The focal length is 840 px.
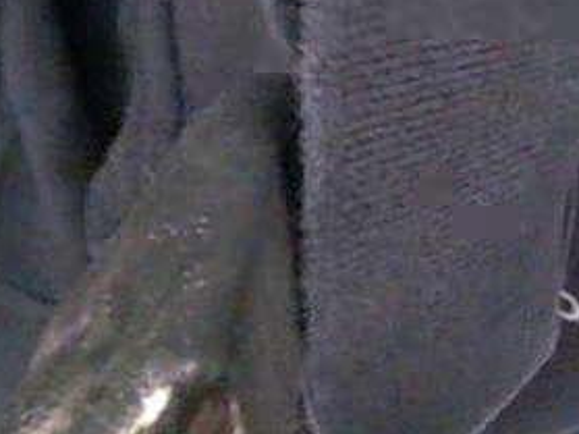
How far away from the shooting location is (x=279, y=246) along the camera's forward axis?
0.07m

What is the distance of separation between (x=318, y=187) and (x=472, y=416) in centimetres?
5.7

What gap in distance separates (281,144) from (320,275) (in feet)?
0.05

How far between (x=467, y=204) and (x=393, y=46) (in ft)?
0.08

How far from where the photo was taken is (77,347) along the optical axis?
0.06m

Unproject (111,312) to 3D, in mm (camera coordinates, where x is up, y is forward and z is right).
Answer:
(-7, 63, -13)

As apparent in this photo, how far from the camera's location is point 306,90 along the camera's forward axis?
71 millimetres

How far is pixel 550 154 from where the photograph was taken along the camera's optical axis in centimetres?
9.0

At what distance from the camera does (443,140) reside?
7.9 cm

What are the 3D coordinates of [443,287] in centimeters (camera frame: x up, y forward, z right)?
(-0.8, 9.4, 1.7)

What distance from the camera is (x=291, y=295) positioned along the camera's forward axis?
77 millimetres

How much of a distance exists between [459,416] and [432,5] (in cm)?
6.4

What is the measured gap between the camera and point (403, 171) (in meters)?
0.08

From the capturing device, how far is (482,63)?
77 millimetres

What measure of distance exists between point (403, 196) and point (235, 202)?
0.02 m

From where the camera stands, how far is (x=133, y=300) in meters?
0.06

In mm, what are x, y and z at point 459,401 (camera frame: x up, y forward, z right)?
(-25, 113, 23)
